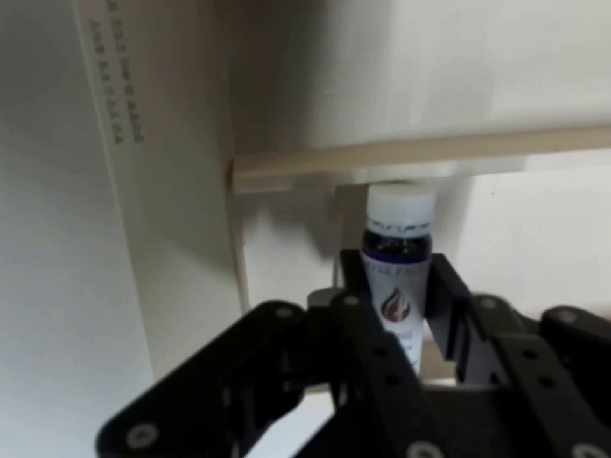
The vector from point (267, 41) to the white-labelled bottle at (396, 318) has a length of 4.0 in.
The camera is separated from the white-labelled bottle at (396, 318) by 6.0 in.
As for point (610, 434) and point (289, 135), the farther away is point (289, 135).
The actual distance between point (13, 268) and point (224, 177) is close to 3.5 in.
The straight-line distance between point (610, 434) and point (289, 135) is 5.0 in.
